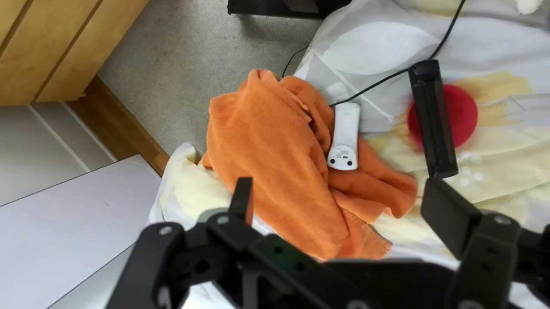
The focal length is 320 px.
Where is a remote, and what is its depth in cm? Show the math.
Position in the image: (345, 133)
Opposite edges: (342, 170), (345, 102)
Apparent span = sqrt((345 - 342)^2 + (170 - 102)^2) = 68 px
True span ≈ 13.2 cm
Distance = focal length * true span / apparent span = 320 * 13.2 / 68 = 62.1 cm
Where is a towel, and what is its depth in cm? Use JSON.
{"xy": [275, 146], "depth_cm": 59.7}
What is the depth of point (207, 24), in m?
1.37
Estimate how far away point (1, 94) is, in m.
1.18
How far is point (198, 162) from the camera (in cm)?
87.2
